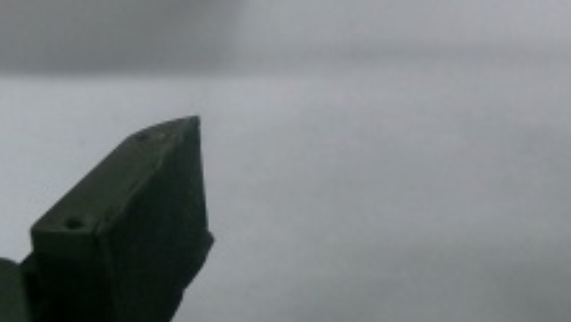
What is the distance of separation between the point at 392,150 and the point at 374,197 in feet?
0.044

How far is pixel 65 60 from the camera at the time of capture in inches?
6.82

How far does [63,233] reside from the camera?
6.7cm

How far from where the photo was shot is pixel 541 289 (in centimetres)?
11.9

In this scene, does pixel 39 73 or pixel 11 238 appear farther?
pixel 39 73

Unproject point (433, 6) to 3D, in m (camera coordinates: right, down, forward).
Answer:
(0.044, -0.046, 0.160)

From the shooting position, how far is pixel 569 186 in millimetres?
128

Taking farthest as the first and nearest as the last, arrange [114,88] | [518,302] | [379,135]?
[114,88], [379,135], [518,302]

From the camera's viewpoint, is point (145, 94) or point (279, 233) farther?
point (145, 94)

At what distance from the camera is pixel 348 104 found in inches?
5.87

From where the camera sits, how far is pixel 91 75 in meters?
0.169

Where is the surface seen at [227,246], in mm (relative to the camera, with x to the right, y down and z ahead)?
(-13, 20, 137)

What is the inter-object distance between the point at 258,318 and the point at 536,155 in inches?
3.02

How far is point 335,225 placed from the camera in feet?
0.441

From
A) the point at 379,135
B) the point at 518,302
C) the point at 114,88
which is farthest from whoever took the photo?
the point at 114,88

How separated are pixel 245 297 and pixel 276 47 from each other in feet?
0.233

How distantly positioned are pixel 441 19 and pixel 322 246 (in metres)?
0.075

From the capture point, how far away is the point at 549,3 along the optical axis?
0.153 metres

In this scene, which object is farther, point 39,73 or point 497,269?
point 39,73

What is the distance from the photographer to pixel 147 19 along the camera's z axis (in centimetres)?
17.6

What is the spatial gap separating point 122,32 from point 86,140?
3.7cm

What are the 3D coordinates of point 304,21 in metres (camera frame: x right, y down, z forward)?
(0.006, -0.041, 0.165)
